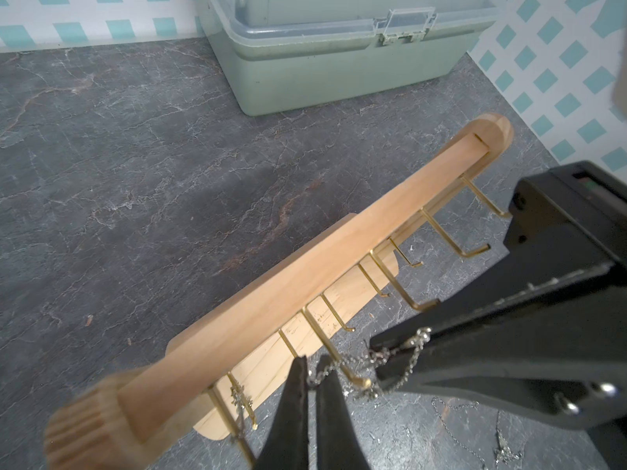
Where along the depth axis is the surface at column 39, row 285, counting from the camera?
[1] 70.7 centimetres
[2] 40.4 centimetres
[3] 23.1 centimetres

[3]

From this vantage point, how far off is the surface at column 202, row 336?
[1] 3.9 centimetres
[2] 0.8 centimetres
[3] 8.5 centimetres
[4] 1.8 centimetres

[3]

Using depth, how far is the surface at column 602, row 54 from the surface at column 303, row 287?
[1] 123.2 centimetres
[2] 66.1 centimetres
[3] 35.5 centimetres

[2]

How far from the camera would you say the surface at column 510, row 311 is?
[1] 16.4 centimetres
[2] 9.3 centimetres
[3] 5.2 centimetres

[2]

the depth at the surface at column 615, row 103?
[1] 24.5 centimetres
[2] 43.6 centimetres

[2]

